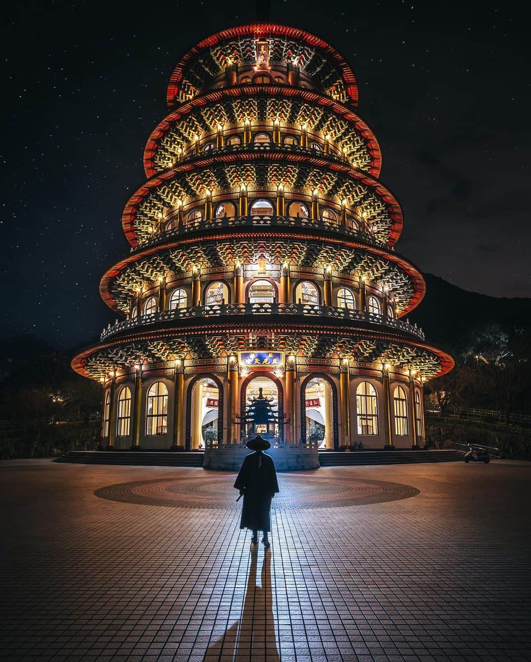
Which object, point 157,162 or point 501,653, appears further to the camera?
point 157,162

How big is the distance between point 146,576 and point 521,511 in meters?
8.43

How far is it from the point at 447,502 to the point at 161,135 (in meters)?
34.5

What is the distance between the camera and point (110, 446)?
3083cm

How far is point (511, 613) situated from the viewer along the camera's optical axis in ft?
15.3

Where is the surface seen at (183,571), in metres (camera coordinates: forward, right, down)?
(6.05, -1.07, 3.11)

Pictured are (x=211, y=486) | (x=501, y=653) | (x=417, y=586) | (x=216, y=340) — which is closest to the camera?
(x=501, y=653)

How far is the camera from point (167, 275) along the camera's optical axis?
31.3 m

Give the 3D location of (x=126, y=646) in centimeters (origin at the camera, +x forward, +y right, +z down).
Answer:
(397, -118, 268)

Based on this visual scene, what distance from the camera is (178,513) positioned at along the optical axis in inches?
399

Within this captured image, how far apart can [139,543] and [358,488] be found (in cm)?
837

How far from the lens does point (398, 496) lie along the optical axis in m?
12.5

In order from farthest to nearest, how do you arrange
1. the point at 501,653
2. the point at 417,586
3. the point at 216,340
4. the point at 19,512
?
1. the point at 216,340
2. the point at 19,512
3. the point at 417,586
4. the point at 501,653

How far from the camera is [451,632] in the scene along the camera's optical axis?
4.25m

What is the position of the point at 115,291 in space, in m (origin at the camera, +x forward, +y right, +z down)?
(35.28, -11.34, -2.99)

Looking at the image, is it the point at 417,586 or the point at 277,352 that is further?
the point at 277,352

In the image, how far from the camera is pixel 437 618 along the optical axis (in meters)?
4.55

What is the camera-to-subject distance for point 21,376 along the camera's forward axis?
79.4 meters

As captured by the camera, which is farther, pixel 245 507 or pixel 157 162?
pixel 157 162

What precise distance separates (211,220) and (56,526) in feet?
75.1

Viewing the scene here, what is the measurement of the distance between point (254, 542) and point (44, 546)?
326cm

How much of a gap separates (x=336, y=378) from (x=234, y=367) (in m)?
6.10

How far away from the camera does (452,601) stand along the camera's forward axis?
498 centimetres
